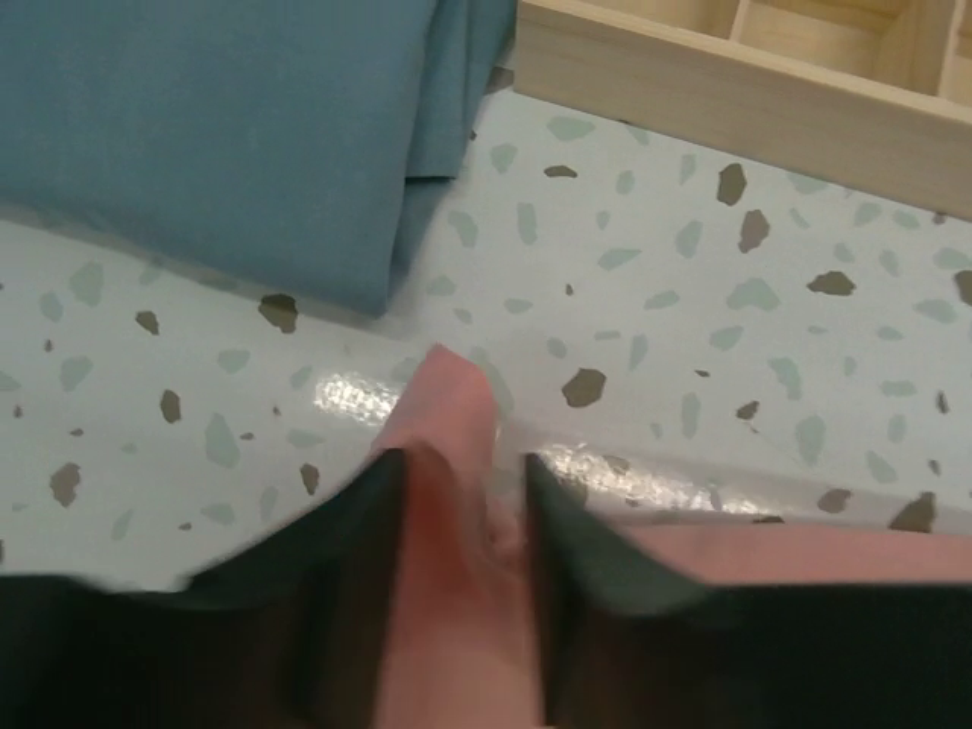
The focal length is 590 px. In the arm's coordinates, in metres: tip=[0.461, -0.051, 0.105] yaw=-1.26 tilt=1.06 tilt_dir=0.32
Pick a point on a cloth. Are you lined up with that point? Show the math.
Cloth: pixel (268, 143)
Spot straight below the gripper: (473, 476)
Offset right in the image ≈ -0.074 m
Offset up in the image ≈ 0.118 m
Image right, in the arm's axes = (cos(yaw), sin(yaw)) = (cos(-1.26), sin(-1.26)) = (0.306, -0.952)
Image up, in the arm's axes = (-sin(yaw), cos(yaw)) = (0.952, 0.306)
Move = offset right × image right + offset up × image up = -0.074 × (0.306, -0.952) + 0.118 × (0.952, 0.306) = (0.090, 0.107) m
New position = tip + move = (0.461, -0.051) + (0.090, 0.107) = (0.551, 0.056) m
Length of the move = √(0.090² + 0.107²) = 0.140 m
Lined up (within 0.02 m)? 0.140 ≥ 0.02, so no
